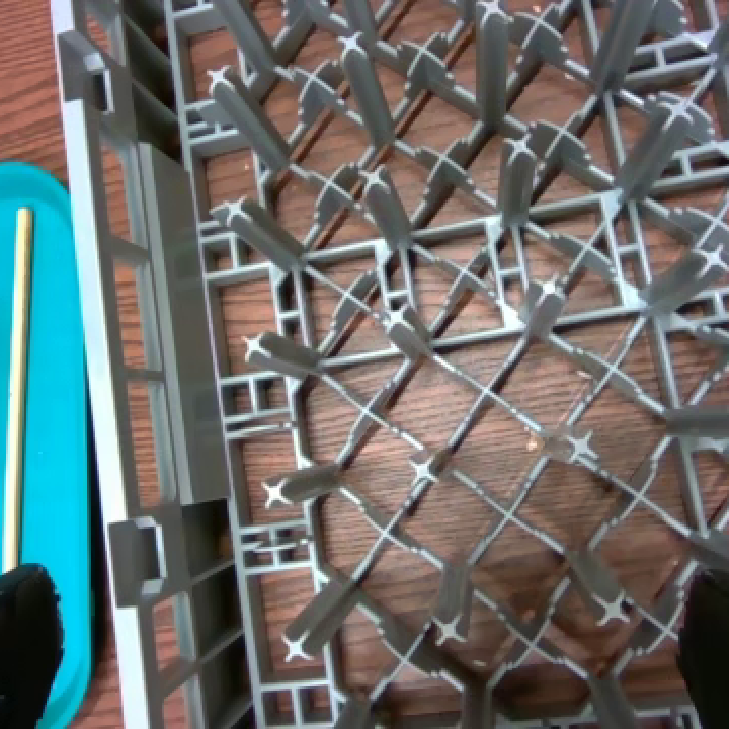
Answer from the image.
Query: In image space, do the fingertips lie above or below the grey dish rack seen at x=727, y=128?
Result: Below.
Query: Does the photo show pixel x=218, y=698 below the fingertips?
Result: Yes.
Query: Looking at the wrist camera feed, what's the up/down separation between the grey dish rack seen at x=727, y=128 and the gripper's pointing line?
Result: Up by 45 mm.
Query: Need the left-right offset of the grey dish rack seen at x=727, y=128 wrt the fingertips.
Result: Right by 159 mm.
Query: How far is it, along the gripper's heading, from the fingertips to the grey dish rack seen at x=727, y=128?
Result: 239 mm.
